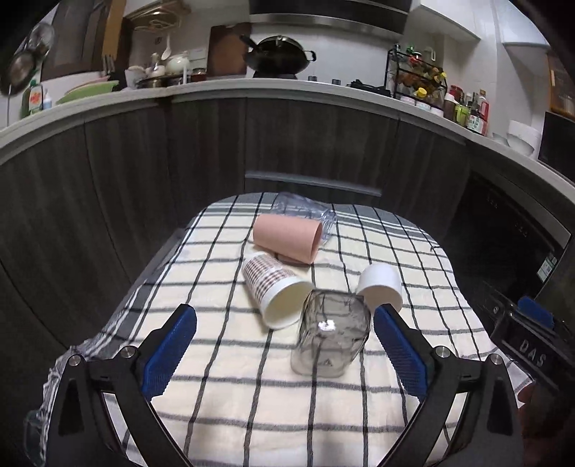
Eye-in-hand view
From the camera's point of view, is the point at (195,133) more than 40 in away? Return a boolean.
false
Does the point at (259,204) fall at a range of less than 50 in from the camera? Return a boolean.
true
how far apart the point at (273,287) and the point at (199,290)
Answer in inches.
5.1 in
